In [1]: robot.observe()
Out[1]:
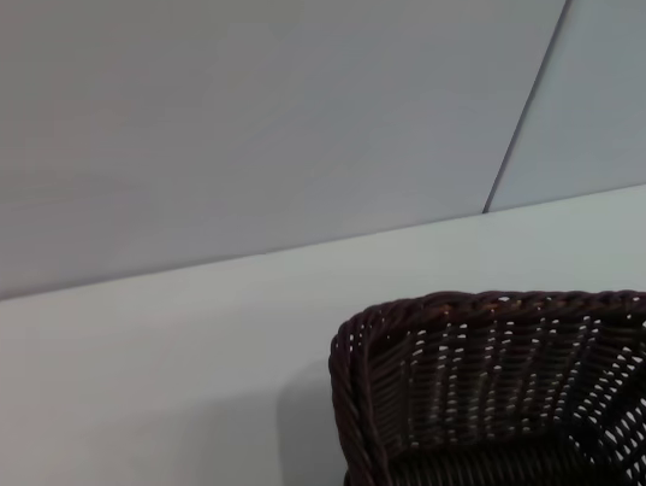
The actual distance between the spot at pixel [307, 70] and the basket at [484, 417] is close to 0.213 m.
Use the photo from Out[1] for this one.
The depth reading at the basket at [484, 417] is 0.402 m.
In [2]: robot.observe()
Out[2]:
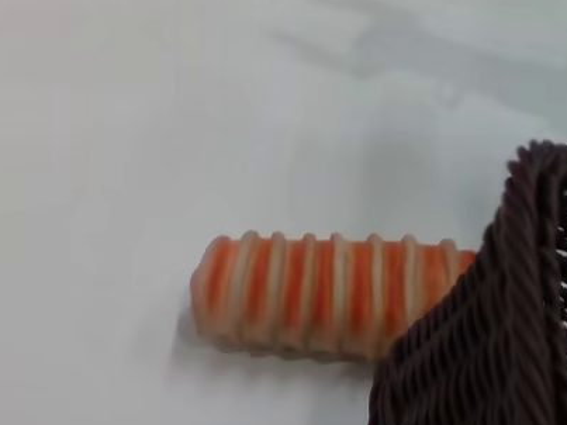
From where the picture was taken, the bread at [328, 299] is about 0.389 m away.
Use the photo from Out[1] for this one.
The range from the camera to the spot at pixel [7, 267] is 0.431 m.
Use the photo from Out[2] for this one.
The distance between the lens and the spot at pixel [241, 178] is 0.510 m.
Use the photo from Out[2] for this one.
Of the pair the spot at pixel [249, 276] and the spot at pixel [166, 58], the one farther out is the spot at pixel [166, 58].
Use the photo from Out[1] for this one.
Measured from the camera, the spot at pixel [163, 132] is 0.400 m away.
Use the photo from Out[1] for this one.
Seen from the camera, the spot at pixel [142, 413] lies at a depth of 0.402 m.
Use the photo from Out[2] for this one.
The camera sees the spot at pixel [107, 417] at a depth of 0.395 m.
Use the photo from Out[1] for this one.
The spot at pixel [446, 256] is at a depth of 0.525 m.
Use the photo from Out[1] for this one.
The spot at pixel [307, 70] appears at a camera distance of 0.406 m.
